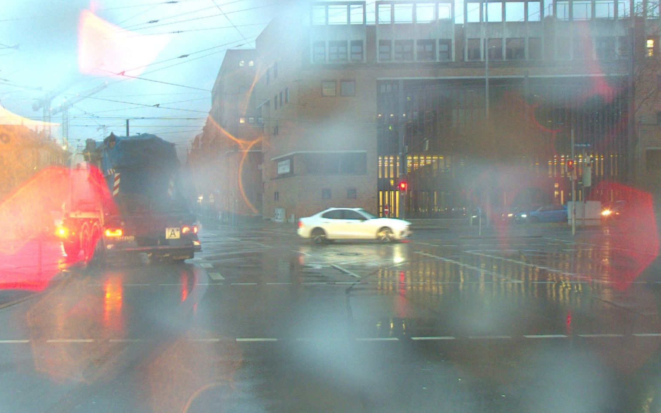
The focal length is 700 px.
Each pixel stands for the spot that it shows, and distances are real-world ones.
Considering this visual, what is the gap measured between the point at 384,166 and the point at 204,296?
162 ft

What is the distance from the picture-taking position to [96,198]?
22.2 meters

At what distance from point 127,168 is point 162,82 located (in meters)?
2.40

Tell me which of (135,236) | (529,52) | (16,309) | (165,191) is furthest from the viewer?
(529,52)

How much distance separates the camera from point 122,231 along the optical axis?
17.7 metres

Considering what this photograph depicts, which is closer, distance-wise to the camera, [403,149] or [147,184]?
[147,184]

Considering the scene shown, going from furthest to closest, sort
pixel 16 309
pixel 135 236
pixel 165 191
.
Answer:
pixel 165 191
pixel 135 236
pixel 16 309

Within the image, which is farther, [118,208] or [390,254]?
[390,254]

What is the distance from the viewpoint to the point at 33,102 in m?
10.7

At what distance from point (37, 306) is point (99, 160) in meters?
8.24

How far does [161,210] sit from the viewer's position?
19275 mm

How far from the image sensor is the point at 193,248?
61.9 feet

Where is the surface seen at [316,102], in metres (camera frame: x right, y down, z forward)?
(-1.34, -9.49, 66.73)

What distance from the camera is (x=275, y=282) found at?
1385cm

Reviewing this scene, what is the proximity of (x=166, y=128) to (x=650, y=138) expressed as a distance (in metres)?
59.1

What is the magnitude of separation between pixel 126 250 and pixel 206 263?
2224 millimetres

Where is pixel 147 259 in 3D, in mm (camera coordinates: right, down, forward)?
(-4897, 1352, 18534)

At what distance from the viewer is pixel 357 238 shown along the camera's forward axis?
28.6m

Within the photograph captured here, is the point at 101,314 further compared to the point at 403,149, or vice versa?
the point at 403,149

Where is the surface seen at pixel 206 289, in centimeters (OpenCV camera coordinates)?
(-333, 211, 1858)

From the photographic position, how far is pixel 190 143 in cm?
1902

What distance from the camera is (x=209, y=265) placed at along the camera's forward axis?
18.4m

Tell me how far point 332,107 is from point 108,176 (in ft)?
162
